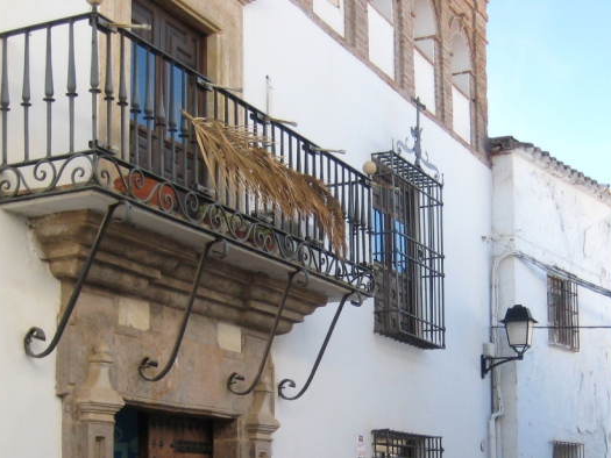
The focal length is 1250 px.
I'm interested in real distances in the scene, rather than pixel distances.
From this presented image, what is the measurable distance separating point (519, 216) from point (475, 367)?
1808mm

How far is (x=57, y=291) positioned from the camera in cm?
613

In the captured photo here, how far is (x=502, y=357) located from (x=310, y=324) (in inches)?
143

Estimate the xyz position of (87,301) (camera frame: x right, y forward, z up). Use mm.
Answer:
(-1100, 6287, -368)

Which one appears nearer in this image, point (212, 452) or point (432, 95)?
point (212, 452)

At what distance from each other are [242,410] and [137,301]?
133cm

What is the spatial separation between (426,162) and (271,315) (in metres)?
3.51

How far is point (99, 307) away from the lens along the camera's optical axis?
637 centimetres

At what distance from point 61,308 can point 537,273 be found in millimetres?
7648

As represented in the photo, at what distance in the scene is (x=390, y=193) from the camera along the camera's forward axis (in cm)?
1012

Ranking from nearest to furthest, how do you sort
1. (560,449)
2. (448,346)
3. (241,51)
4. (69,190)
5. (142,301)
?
(69,190) → (142,301) → (241,51) → (448,346) → (560,449)

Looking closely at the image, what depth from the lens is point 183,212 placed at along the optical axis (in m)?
6.15

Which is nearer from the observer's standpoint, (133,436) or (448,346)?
(133,436)

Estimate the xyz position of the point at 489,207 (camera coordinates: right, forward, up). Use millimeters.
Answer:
(1834, 12546, 215)

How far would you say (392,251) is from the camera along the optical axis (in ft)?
32.2

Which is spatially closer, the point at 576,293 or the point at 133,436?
the point at 133,436

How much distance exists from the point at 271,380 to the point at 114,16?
2.57 metres

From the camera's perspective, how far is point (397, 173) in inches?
404

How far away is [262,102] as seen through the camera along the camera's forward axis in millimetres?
8300

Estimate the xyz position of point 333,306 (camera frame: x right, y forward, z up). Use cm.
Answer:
(20, 904, -56)

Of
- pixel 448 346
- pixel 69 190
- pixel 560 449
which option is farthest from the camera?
pixel 560 449

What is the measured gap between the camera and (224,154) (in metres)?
6.50

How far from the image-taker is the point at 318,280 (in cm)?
760
